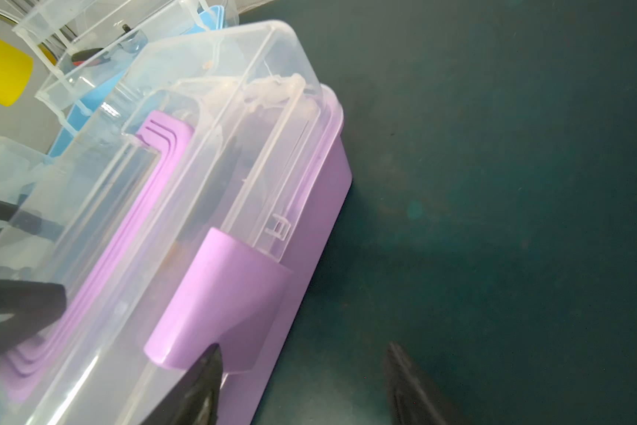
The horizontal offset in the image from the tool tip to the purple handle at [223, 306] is three centimetres to the left.
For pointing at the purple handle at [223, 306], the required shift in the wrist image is up.
